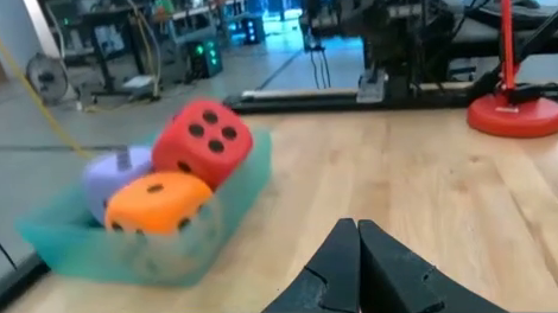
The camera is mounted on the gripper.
> nearer the camera? point (189,298) or point (6,19)
point (189,298)
> nearer the camera? point (16,141) or point (156,53)
point (16,141)
> nearer the camera? point (376,128) or point (49,133)
point (376,128)
> camera to point (407,238) distance pls
[meters]
0.38
> Measure how far point (6,19) and point (16,141) are from each other. [meters]
2.45
